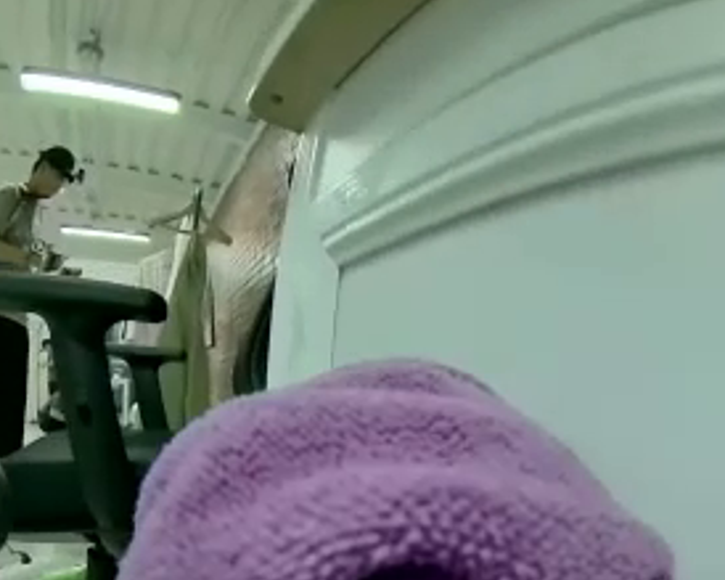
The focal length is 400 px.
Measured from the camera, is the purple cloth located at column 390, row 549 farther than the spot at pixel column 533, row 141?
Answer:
No
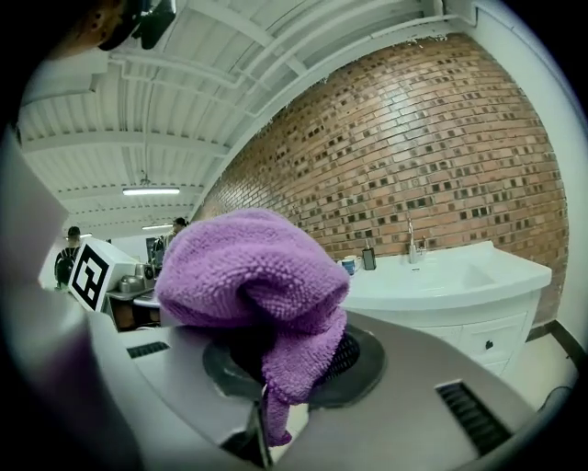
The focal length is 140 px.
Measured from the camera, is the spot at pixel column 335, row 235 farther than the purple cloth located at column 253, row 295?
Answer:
Yes
